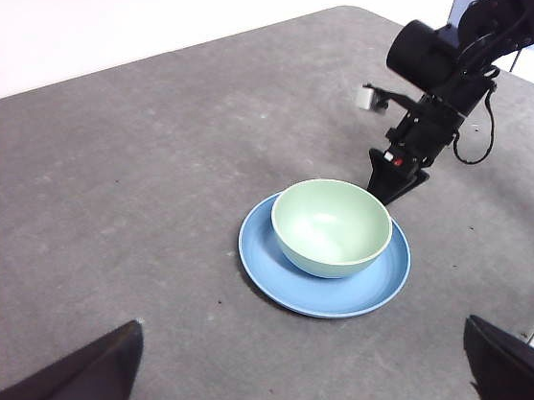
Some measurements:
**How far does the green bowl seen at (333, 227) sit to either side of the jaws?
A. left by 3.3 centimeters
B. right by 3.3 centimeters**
B.

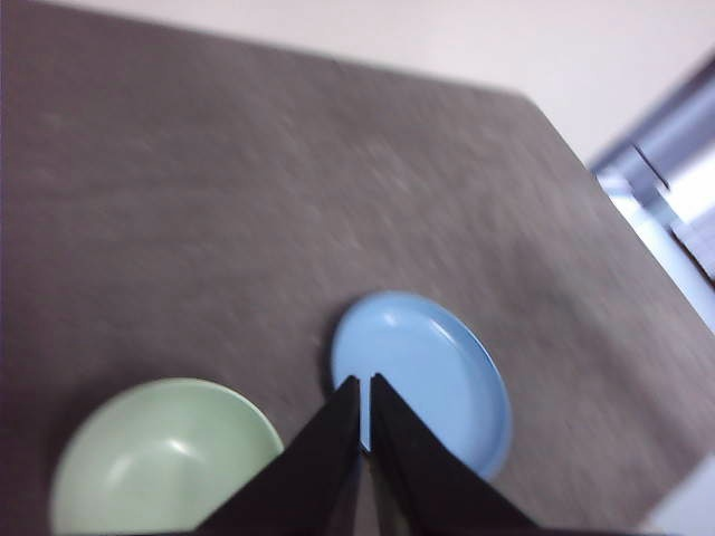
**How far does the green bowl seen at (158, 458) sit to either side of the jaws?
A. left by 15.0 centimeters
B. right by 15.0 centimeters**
A.

